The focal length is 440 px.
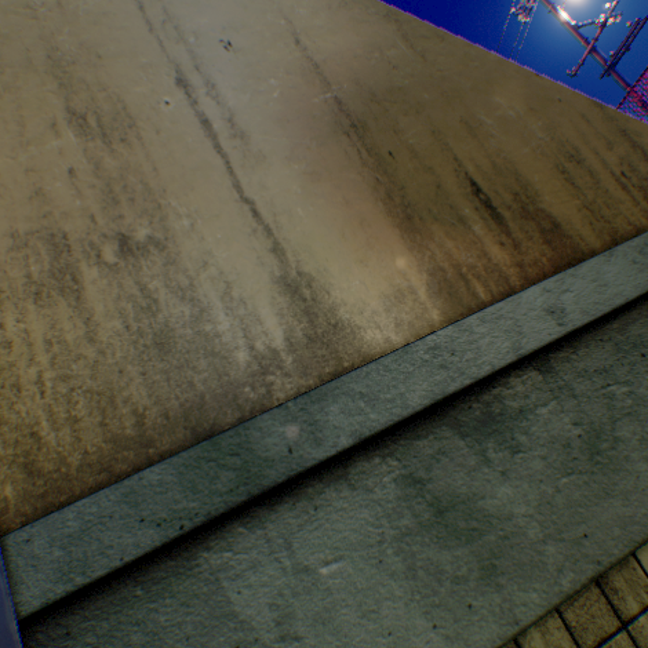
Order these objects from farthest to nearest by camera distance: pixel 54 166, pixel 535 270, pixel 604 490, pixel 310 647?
pixel 54 166, pixel 535 270, pixel 604 490, pixel 310 647

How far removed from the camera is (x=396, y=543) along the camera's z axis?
3.68ft

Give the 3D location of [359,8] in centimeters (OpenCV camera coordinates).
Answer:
(17, -143, 203)

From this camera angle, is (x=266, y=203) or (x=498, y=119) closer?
(x=266, y=203)

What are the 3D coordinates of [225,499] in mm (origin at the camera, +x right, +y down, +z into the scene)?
(-237, 430, 1086)

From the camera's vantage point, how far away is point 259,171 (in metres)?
1.64

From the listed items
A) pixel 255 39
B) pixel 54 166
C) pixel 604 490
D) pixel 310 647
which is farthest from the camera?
pixel 255 39

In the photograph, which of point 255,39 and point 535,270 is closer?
point 535,270

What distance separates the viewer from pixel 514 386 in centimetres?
130

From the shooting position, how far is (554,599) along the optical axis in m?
1.08

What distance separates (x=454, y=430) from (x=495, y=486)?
7.2 inches

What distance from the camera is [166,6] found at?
1.97 m

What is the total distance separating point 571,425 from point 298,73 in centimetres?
168

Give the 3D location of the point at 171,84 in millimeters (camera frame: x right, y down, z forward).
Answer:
(-586, -929, 1790)

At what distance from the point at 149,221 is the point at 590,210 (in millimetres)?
1605

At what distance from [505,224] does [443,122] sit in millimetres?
521

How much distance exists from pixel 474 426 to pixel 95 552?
101 cm

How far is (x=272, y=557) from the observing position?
3.62ft

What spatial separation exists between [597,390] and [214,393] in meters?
1.16

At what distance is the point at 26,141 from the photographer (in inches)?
64.9

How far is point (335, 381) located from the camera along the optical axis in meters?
1.21

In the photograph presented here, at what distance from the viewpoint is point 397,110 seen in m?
1.79

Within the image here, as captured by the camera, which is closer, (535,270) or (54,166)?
(535,270)
